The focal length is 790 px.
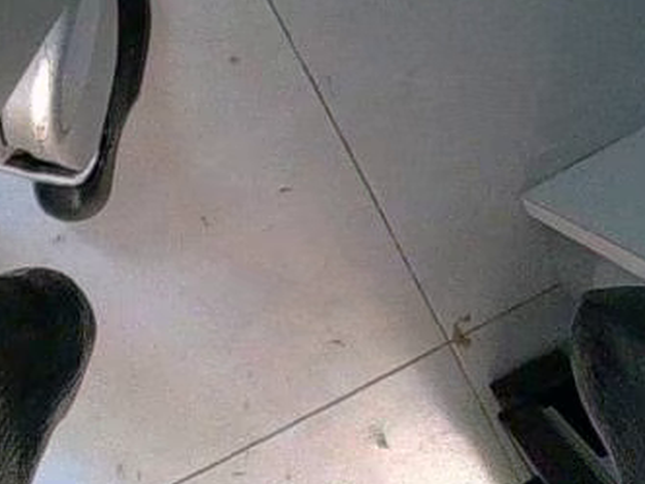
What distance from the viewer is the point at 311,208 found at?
0.635 meters

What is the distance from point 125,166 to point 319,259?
0.563ft

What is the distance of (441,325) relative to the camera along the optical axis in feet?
2.195

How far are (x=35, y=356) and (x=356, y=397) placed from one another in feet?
1.982

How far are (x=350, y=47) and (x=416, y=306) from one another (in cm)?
21.9

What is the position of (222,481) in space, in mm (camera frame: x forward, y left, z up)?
(668, 86, -204)

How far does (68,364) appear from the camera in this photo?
0.087 meters

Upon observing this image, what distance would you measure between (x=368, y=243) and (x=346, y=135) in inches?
3.59

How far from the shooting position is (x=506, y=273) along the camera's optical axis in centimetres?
67.5

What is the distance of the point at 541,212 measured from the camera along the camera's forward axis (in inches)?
23.74

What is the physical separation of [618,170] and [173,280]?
34.4 cm

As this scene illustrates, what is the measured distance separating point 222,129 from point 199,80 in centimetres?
4.1

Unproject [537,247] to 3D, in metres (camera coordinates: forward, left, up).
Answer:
(0.675, -0.179, -0.005)

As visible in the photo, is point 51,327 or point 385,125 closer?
point 51,327

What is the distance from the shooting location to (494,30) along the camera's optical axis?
0.638 m

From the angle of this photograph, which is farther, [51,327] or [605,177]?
[605,177]

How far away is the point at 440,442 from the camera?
689 millimetres

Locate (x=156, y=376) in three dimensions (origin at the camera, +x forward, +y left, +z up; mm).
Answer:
(641, 138, -111)

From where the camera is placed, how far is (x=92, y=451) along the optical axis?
2.164 ft

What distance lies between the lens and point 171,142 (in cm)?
59.9

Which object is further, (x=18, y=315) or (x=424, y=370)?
(x=424, y=370)
